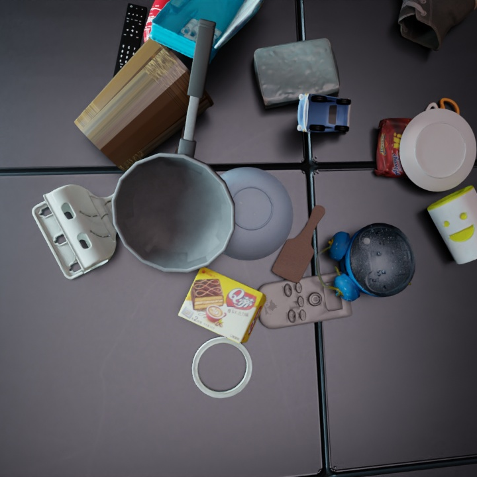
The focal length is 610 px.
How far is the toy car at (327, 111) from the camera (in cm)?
94.8
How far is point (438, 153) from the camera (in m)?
0.99
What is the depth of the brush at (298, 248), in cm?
98.1
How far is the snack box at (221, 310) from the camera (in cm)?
92.1
